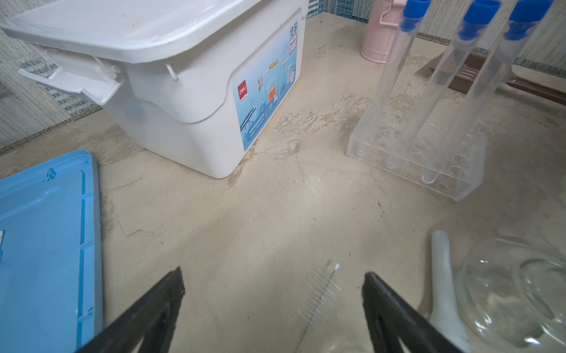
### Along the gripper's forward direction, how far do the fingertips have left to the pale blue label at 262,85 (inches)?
Looking down the gripper's axis, the fingertips are behind the pale blue label at 262,85 by 8.4in.

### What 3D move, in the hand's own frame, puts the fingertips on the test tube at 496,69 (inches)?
In the end effector's own frame, reaching the test tube at 496,69 takes a move of 6.7in to the right, 3.3in up and 4.0in forward.

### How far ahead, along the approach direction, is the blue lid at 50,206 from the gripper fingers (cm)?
Looking down the gripper's axis, the fingertips are behind the blue lid at 50,206 by 16.1cm.

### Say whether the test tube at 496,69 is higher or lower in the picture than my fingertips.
In the picture, the test tube at 496,69 appears higher than the fingertips.

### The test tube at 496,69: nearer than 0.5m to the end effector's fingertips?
Yes

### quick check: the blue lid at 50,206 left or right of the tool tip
To center on the blue lid at 50,206, the arm must translate left.

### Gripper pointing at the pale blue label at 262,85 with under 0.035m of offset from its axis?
No

